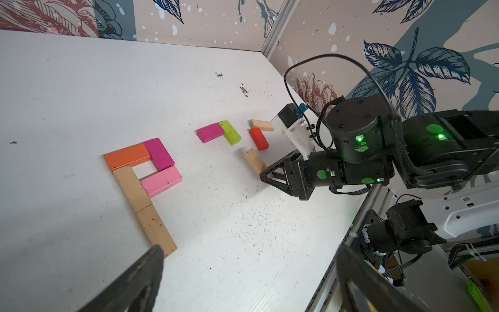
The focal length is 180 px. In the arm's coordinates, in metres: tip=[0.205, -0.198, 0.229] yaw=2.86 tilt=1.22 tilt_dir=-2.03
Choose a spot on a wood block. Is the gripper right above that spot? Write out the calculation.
Wood block: pixel (261, 125)
Where the gripper would land: (182, 289)
Error right in the image ≈ 0.133 m
Error up in the image ≈ 0.363 m
Image right, in the arm's axes = (cos(yaw), sin(yaw)) = (cos(2.86), sin(2.86)) = (-0.961, 0.278)
Image up, in the arm's axes = (-sin(yaw), cos(yaw)) = (-0.278, -0.961)
Move = error right × image right + error up × image up = 0.133 × (-0.961, 0.278) + 0.363 × (-0.278, -0.961) = (-0.229, -0.312) m
Goal = tip + move = (0.205, -0.198) + (-0.229, -0.312) = (-0.024, -0.510) m
Length of the move = √((-0.229)² + (-0.312)²) = 0.387 m
Lined up (within 0.02 m)? 0.387 ≥ 0.02, so no
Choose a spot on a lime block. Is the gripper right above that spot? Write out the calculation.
Lime block: pixel (230, 132)
Where the gripper would land: (182, 289)
Error right in the image ≈ 0.042 m
Error up in the image ≈ 0.291 m
Image right, in the arm's axes = (cos(yaw), sin(yaw)) = (cos(2.86), sin(2.86)) = (-0.961, 0.278)
Image up, in the arm's axes = (-sin(yaw), cos(yaw)) = (-0.278, -0.961)
Move = error right × image right + error up × image up = 0.042 × (-0.961, 0.278) + 0.291 × (-0.278, -0.961) = (-0.121, -0.268) m
Goal = tip + move = (0.205, -0.198) + (-0.121, -0.268) = (0.084, -0.466) m
Length of the move = √((-0.121)² + (-0.268)²) = 0.294 m
Lined up (within 0.02 m)? 0.294 ≥ 0.02, so no
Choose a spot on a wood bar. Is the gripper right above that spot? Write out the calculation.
Wood bar: pixel (254, 160)
Where the gripper would land: (182, 289)
Error right in the image ≈ 0.102 m
Error up in the image ≈ 0.224 m
Image right, in the arm's axes = (cos(yaw), sin(yaw)) = (cos(2.86), sin(2.86)) = (-0.961, 0.278)
Image up, in the arm's axes = (-sin(yaw), cos(yaw)) = (-0.278, -0.961)
Move = error right × image right + error up × image up = 0.102 × (-0.961, 0.278) + 0.224 × (-0.278, -0.961) = (-0.160, -0.187) m
Goal = tip + move = (0.205, -0.198) + (-0.160, -0.187) = (0.045, -0.385) m
Length of the move = √((-0.160)² + (-0.187)²) = 0.246 m
Lined up (within 0.02 m)? 0.246 ≥ 0.02, so no
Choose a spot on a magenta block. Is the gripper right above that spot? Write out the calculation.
Magenta block: pixel (210, 132)
Where the gripper would land: (182, 289)
Error right in the image ≈ -0.006 m, after correcting for the viewing angle (in raw pixels, the point is right of the landing spot)
Error up in the image ≈ 0.271 m
Image right, in the arm's axes = (cos(yaw), sin(yaw)) = (cos(2.86), sin(2.86)) = (-0.961, 0.278)
Image up, in the arm's axes = (-sin(yaw), cos(yaw)) = (-0.278, -0.961)
Move = error right × image right + error up × image up = -0.006 × (-0.961, 0.278) + 0.271 × (-0.278, -0.961) = (-0.070, -0.262) m
Goal = tip + move = (0.205, -0.198) + (-0.070, -0.262) = (0.135, -0.460) m
Length of the move = √((-0.070)² + (-0.262)²) = 0.271 m
Lined up (within 0.02 m)? 0.271 ≥ 0.02, so no
